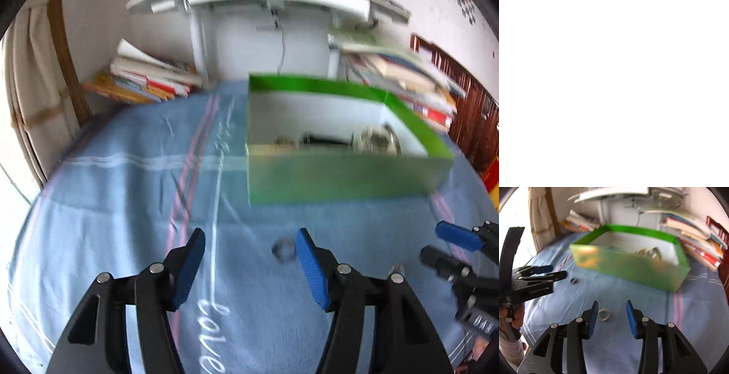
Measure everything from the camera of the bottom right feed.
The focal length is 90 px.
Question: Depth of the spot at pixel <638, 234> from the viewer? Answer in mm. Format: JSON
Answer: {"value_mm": 287}

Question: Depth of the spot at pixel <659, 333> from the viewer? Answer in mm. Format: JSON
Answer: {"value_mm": 61}

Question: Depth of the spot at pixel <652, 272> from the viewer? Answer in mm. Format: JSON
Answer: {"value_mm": 152}

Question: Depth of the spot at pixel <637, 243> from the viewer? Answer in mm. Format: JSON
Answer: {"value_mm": 306}

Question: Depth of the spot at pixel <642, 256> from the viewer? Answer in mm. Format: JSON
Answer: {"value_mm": 139}

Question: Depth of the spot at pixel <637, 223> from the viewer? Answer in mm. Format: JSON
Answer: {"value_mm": 454}

